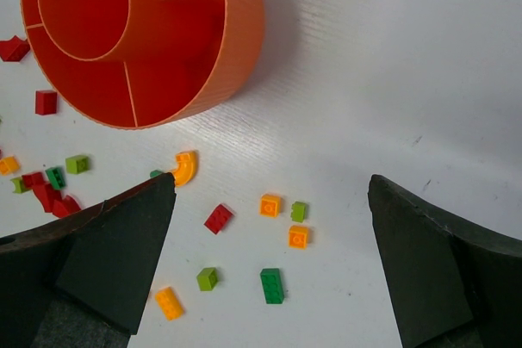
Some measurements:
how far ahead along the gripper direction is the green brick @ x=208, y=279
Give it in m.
0.022
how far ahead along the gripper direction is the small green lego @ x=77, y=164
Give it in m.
0.117
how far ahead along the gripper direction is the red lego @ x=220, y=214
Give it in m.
0.065
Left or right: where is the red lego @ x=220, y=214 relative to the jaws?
left
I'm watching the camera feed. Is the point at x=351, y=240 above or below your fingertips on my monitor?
below
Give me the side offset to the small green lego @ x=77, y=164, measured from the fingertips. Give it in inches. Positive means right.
-8.1
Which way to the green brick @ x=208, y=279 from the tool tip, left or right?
left
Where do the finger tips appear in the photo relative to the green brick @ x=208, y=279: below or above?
above
